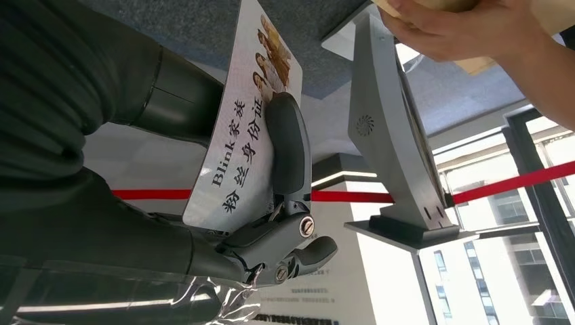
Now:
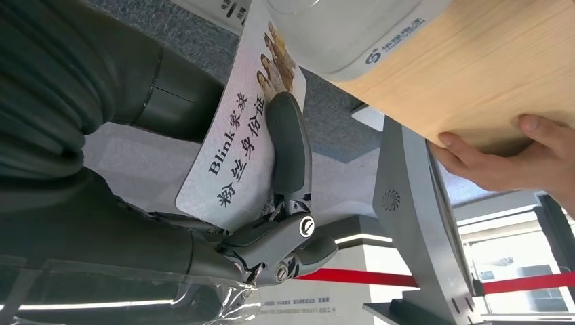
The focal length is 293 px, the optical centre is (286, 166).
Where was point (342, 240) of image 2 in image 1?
[325, 179]
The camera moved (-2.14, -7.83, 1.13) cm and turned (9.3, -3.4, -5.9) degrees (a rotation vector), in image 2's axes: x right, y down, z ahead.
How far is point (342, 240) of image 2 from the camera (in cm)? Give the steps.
Same point in image 1: (325, 179)
Lens distortion: small
With the camera's turn undone = (325, 179) rotated by (-9.3, 3.4, 5.9) degrees = (340, 233)
Shift in y = 233 - 240 = -7 px, too small to triangulate
Estimated depth ≈ 321.0 cm
